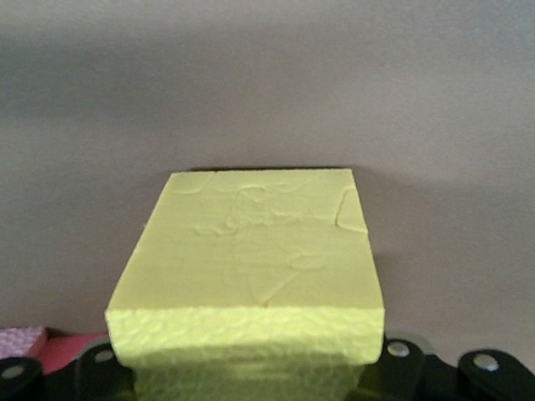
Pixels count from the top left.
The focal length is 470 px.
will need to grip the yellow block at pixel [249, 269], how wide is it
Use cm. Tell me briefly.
About 5.7 cm across.

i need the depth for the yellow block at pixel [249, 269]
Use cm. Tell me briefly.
Depth: 10.6 cm.

